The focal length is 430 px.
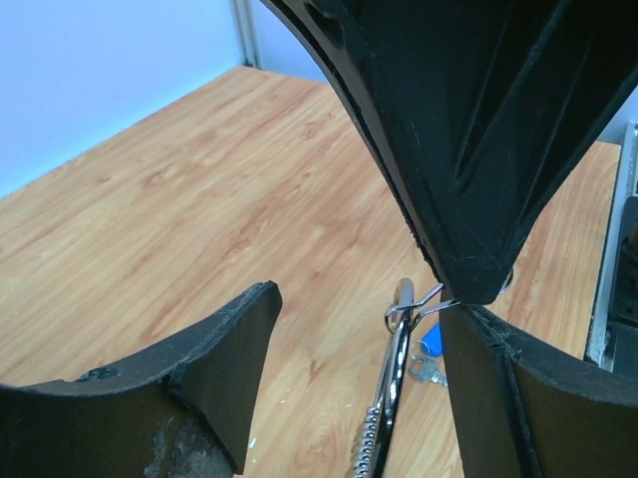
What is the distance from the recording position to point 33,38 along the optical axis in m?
0.599

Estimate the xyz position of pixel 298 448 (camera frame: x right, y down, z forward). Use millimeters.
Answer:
(-15, 158, 325)

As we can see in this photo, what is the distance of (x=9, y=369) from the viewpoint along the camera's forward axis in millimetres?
403

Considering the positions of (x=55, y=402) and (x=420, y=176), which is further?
(x=420, y=176)

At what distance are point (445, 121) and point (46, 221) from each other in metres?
0.595

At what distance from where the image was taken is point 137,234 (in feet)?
1.722

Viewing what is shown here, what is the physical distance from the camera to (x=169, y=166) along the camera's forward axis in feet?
2.062

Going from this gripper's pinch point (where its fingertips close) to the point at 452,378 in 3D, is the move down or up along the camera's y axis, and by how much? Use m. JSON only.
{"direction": "down", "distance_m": 0.022}

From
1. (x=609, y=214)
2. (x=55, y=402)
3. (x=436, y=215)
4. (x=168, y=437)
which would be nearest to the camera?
(x=55, y=402)

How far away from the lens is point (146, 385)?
0.066m

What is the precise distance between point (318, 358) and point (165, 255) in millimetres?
223

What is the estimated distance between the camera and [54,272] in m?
0.491

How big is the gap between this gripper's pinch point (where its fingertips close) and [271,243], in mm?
351

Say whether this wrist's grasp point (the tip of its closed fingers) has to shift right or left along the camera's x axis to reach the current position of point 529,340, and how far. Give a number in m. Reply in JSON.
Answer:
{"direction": "right", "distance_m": 0.036}

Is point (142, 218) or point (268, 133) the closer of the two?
point (142, 218)

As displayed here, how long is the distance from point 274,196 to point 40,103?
1.189 feet

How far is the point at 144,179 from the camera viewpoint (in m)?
0.610

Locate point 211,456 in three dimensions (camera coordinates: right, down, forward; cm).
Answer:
(-2.2, 4.5, 8.9)

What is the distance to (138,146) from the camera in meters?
0.677

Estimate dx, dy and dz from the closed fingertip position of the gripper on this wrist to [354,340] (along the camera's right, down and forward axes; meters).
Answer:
(0.020, 0.073, 0.241)

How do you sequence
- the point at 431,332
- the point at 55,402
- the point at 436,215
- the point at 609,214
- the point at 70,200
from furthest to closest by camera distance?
the point at 70,200 → the point at 609,214 → the point at 431,332 → the point at 436,215 → the point at 55,402

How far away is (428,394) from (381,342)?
63mm

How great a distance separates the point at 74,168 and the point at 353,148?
400 mm

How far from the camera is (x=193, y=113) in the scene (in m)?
0.748

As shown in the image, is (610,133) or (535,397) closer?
(535,397)

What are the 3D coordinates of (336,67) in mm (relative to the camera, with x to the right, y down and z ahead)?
(3, -31, 78)

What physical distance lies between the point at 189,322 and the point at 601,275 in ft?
1.360
